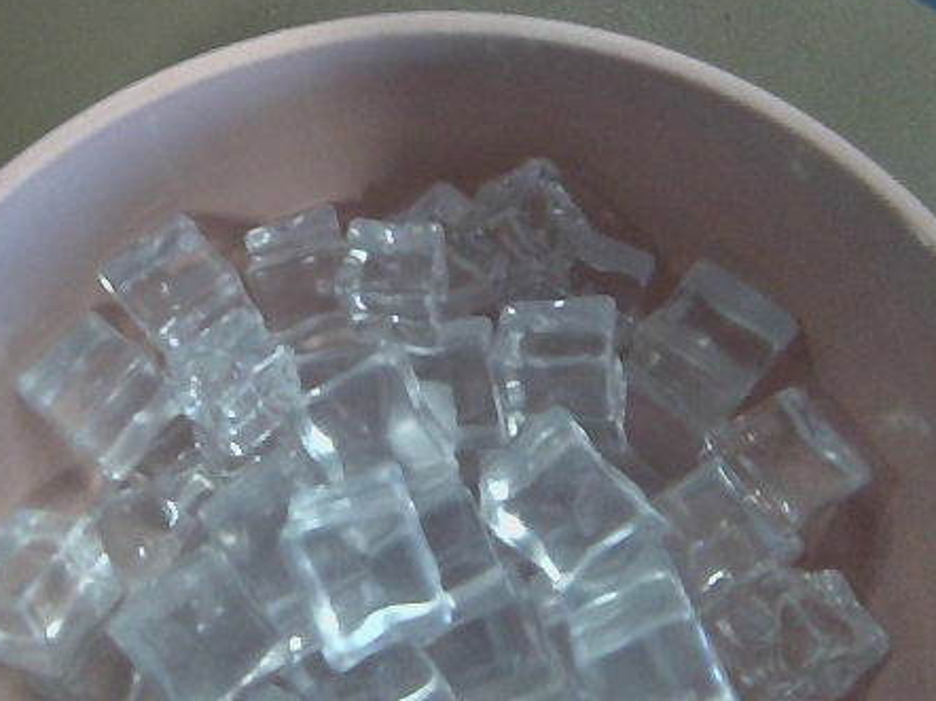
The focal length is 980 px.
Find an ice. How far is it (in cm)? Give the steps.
Pixel: (354, 545)
Endpoints: (331, 484), (392, 642)
Span in the image = √((392 − 331)² + (642 − 484)²) = 169 px
True span ≈ 2.8 cm
Distance = focal length × true span / span in the image = 980 × 2.8 / 169 = 16.2 cm
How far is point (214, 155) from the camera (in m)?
0.173
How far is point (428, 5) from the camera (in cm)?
24.5
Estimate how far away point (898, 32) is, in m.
0.244
